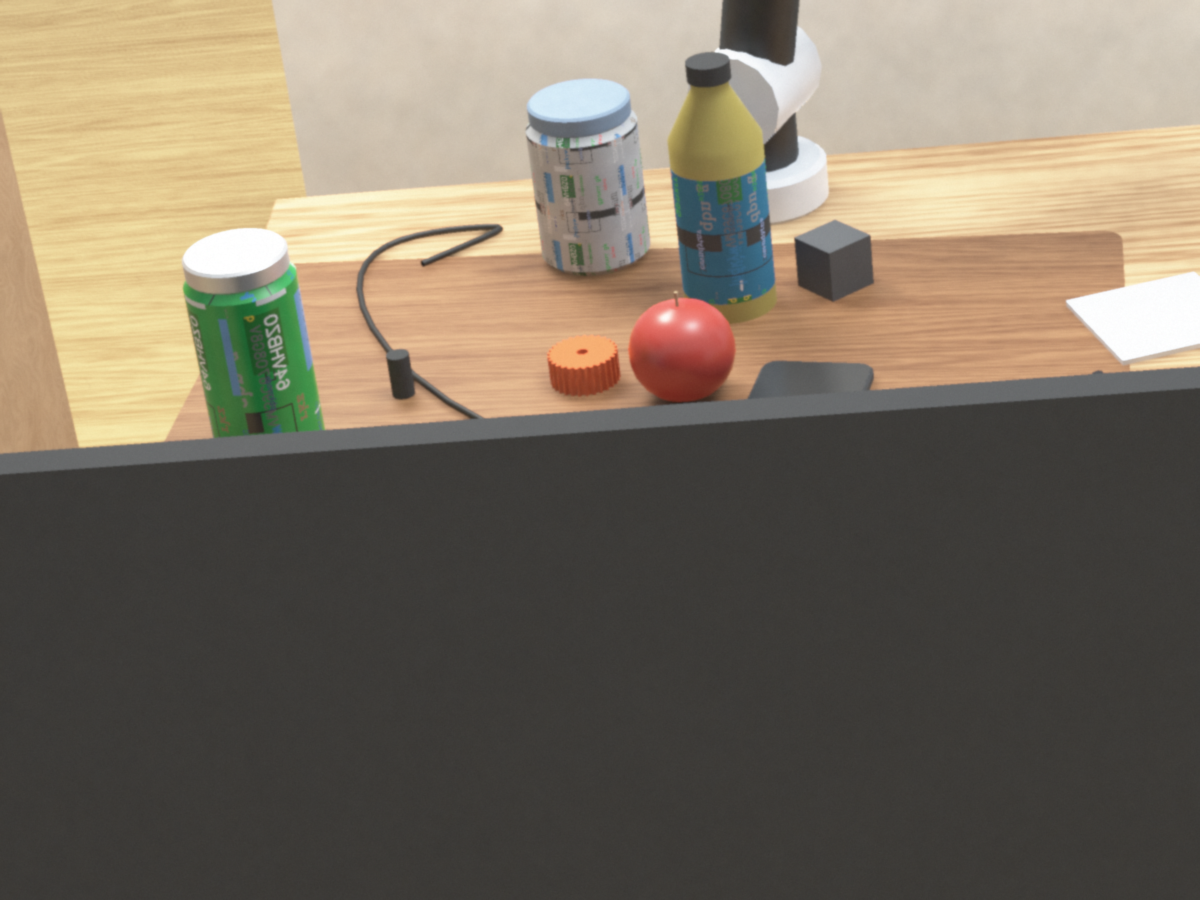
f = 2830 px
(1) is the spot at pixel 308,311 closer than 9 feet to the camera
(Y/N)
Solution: Y
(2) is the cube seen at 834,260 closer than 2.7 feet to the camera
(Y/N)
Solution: N
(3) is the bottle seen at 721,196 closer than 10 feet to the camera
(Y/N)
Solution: Y
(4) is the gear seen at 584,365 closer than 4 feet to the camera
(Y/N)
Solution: N
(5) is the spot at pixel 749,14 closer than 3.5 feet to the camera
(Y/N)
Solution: N
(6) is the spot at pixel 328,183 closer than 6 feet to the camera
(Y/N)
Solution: N
